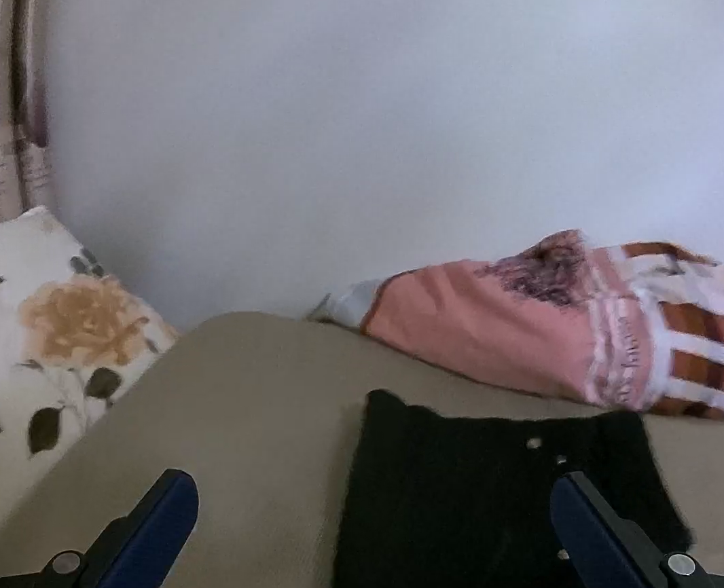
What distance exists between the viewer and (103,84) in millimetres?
591

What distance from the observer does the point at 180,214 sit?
0.665m

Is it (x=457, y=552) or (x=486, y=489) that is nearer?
(x=457, y=552)

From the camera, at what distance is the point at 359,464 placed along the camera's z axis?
0.313 m

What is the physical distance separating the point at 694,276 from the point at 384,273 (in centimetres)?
46.1

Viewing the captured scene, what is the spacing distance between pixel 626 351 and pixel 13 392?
665mm

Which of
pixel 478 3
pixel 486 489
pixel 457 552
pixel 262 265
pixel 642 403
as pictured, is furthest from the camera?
pixel 262 265

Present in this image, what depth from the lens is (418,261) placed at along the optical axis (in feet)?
1.999

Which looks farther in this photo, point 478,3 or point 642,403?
point 478,3

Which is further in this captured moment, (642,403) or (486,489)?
(642,403)

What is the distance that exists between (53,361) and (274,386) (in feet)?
0.870

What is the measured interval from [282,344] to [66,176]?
2.001 feet

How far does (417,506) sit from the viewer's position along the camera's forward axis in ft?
0.907

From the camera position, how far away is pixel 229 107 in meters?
0.577

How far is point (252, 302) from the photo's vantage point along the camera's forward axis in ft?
2.293

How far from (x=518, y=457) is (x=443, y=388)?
0.156 meters

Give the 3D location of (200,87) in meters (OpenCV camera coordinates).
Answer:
(-0.251, -0.333, 0.569)

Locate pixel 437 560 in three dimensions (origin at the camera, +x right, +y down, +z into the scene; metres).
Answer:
(0.050, 0.177, 0.236)

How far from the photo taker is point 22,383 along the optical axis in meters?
0.332

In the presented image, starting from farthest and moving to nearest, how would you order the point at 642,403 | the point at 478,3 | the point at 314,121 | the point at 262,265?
the point at 262,265 → the point at 314,121 → the point at 478,3 → the point at 642,403

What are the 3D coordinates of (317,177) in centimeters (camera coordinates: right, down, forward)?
(-6.5, -17.1, 59.5)

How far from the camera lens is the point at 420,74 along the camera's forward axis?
508mm

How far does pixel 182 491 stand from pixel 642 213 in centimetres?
63.6
